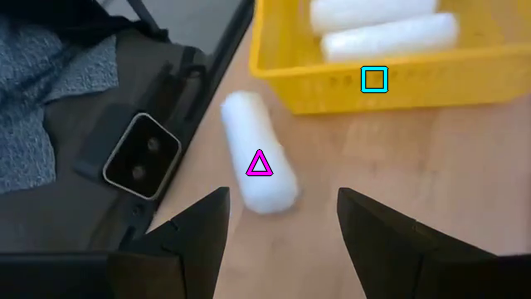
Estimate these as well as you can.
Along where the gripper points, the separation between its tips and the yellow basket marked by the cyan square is two inches.
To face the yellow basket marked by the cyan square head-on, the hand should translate two inches right and two inches up.
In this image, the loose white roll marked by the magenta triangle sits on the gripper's left.
